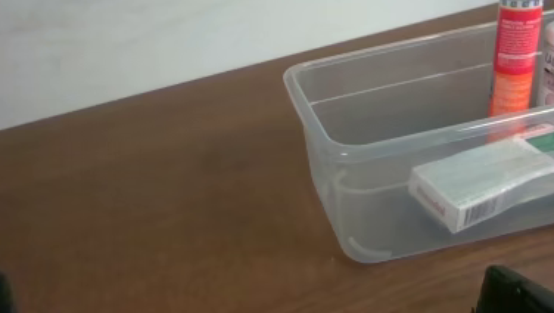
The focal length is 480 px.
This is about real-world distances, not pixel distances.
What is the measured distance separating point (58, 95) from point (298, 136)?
325mm

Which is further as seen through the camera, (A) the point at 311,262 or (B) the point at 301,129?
(B) the point at 301,129

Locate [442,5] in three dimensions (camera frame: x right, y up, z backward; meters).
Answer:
(0.238, 0.218, -0.688)

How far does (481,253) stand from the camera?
1.071 feet

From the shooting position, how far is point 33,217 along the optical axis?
0.427m

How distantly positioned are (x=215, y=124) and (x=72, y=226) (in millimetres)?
184

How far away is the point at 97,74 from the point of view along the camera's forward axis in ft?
1.945

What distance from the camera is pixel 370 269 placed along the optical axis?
1.075ft

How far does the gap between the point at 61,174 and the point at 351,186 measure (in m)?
0.327

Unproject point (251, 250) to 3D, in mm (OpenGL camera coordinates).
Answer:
(-20, -68, -356)

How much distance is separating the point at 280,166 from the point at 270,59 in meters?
0.251

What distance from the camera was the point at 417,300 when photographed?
303 millimetres

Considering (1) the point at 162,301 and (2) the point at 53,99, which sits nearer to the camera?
(1) the point at 162,301

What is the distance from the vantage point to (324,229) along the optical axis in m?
0.364

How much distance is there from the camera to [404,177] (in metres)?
0.290

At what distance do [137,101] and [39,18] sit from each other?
15.1 cm

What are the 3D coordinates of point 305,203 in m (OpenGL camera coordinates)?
(0.022, -0.037, -0.392)

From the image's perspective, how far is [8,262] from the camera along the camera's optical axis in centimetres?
38.2

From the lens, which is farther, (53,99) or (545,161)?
(53,99)

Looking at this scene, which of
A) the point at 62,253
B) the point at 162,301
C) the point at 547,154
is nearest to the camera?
the point at 547,154

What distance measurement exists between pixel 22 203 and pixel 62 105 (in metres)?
0.188

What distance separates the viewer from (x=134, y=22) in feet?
1.888

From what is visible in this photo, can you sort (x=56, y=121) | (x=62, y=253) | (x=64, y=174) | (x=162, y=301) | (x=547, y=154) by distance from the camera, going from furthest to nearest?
(x=56, y=121), (x=64, y=174), (x=62, y=253), (x=162, y=301), (x=547, y=154)
